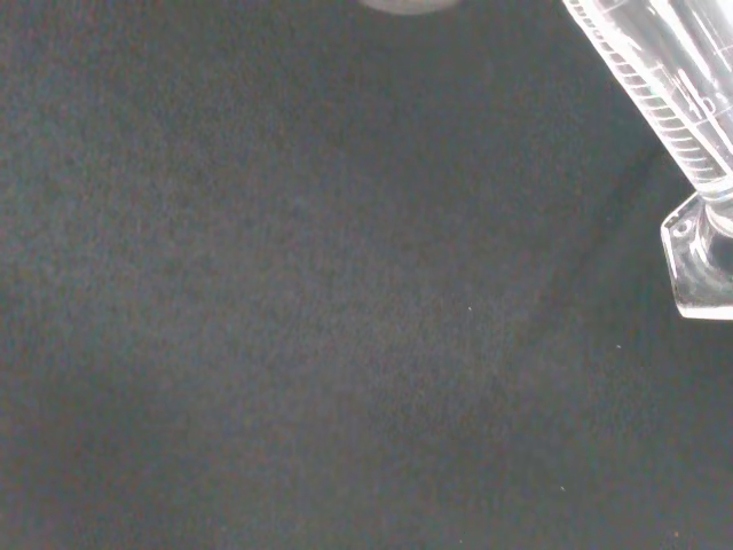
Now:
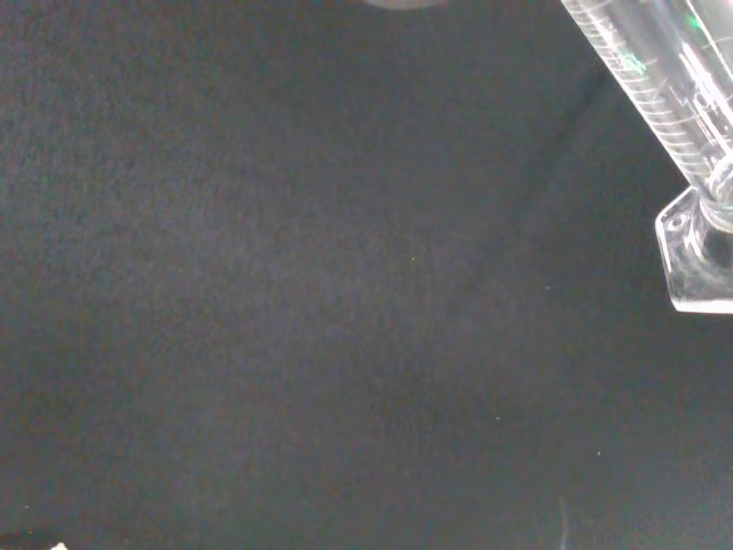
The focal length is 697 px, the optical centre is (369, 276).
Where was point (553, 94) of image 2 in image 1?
[622, 139]
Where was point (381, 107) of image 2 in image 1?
[438, 151]
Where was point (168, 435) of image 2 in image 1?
[214, 483]
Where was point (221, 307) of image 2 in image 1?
[270, 351]
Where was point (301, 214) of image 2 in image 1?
[354, 259]
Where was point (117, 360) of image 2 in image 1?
[166, 401]
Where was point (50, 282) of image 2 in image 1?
[105, 320]
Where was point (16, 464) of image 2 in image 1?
[63, 503]
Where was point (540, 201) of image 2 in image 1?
[608, 251]
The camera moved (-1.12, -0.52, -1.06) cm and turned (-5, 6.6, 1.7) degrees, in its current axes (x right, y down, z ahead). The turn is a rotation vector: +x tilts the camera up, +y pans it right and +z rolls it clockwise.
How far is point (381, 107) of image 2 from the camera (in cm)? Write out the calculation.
Match in image 1: (438, 151)
Lens distortion: small
Corrected for the turn = (438, 151) rotated by (5, -6.6, -1.7) degrees = (353, 87)
Parallax in x = 353 - 381 = -28 px
Pixels from centre = 353 - 369 = -16 px
Depth = (focal length * move right - pixels from centre * move ahead) / parallax = (697 * (-1.12) - (-16) * (-1.06)) / (-28) = (-780.64 - 16.96) / (-28) = -797.6 / (-28) = 28.5 cm
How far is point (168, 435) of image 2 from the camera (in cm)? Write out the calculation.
Match in image 1: (214, 483)
Lens distortion: small
Corrected for the turn = (214, 483) rotated by (5, -6.6, -1.7) degrees = (137, 429)
Parallax in x = 137 - 168 = -31 px
Pixels from centre = 137 - 369 = -232 px
Depth = (focal length * move right - pixels from centre * move ahead) / parallax = (697 * (-1.12) - (-232) * (-1.06)) / (-31) = (-780.64 - 245.92) / (-31) = -1026.56 / (-31) = 33.1 cm
